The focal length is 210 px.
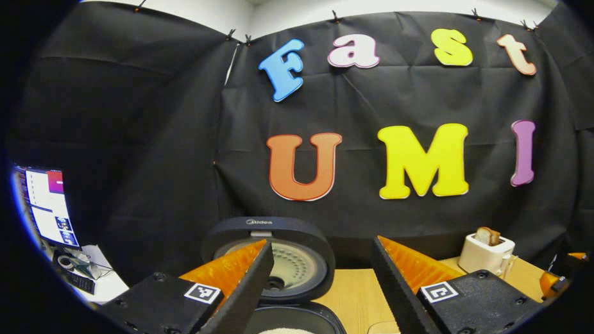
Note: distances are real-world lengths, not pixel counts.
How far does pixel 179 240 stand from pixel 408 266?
0.96 metres

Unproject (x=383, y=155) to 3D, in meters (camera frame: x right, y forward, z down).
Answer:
(0.313, 0.694, -0.046)

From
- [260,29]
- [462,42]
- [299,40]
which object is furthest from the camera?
[260,29]

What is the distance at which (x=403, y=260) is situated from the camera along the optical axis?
0.10 metres

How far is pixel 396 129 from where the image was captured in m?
0.66

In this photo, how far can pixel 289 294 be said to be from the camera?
12.28 inches

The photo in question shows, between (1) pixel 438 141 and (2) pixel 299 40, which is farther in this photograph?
(2) pixel 299 40

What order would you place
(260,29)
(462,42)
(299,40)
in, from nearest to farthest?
(462,42) < (299,40) < (260,29)

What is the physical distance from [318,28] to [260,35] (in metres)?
0.43

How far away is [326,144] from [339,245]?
0.46 m

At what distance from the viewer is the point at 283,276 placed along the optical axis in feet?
1.03

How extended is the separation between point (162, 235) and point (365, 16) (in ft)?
4.89

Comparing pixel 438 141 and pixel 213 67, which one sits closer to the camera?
pixel 438 141

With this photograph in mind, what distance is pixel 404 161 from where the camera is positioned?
0.66 meters

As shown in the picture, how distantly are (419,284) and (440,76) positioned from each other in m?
0.84

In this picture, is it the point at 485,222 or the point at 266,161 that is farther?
the point at 266,161

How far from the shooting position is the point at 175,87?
0.77 meters

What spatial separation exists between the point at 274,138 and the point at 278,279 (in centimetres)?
68.8

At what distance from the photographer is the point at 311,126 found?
32.76 inches

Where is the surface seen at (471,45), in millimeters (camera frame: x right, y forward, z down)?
(724, 467, -589)

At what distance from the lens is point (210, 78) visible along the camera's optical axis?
2.978 ft

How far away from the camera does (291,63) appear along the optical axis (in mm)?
877

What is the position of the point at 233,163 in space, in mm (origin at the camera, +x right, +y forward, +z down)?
(-297, 924, -17)
